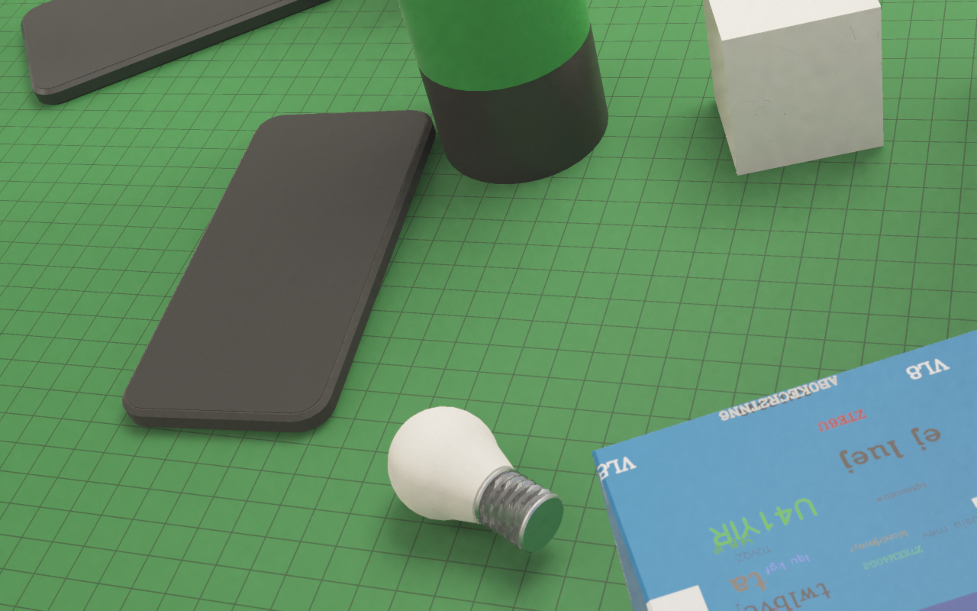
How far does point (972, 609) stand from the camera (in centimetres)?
25.5

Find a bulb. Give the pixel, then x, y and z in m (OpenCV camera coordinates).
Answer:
[469, 479], at (-0.005, 0.045, 0.355)

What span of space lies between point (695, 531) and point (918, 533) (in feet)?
0.142

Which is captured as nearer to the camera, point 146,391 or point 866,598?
point 866,598

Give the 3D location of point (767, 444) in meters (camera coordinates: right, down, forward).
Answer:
(0.059, 0.029, 0.291)

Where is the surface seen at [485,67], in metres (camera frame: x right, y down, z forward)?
(-0.001, -0.075, 0.437)

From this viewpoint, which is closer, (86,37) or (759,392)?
(759,392)

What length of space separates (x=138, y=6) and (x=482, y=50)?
227 mm

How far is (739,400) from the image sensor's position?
384 mm

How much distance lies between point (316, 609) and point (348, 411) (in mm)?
68

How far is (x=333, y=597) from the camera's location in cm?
36.7

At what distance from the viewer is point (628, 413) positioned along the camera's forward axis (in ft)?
1.278

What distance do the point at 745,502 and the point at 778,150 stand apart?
7.44 inches

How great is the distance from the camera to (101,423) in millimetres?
433

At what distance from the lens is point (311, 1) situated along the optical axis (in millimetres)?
576

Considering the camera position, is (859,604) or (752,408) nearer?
(859,604)

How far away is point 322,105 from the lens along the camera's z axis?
52.8 cm

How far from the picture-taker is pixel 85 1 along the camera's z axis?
609 mm
